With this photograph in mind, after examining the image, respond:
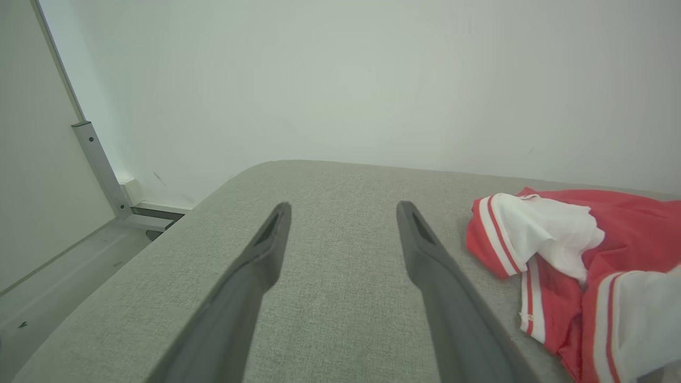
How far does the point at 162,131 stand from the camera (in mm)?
754

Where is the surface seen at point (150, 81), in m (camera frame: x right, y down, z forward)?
(-0.519, -0.335, 0.691)

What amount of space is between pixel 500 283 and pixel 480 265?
0.024 metres

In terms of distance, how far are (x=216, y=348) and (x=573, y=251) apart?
0.982ft

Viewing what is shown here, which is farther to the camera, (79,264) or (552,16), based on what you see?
(79,264)

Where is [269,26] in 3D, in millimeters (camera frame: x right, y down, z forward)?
(-160, -403, 578)

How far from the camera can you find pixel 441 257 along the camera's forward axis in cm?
7.9

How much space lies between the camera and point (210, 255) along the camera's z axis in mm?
292

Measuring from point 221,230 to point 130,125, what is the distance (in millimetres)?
706

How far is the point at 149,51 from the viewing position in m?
0.652

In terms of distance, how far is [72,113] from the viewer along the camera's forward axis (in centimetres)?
65.6

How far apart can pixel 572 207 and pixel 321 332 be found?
0.260 metres

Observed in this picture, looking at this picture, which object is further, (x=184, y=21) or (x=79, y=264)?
(x=79, y=264)

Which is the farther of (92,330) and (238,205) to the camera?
(238,205)

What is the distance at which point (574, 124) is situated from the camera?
1.797 feet

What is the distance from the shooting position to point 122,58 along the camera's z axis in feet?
2.216

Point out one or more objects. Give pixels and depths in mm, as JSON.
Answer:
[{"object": "garment", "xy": [558, 250], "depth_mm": 227}]

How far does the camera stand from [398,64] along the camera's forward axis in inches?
22.22
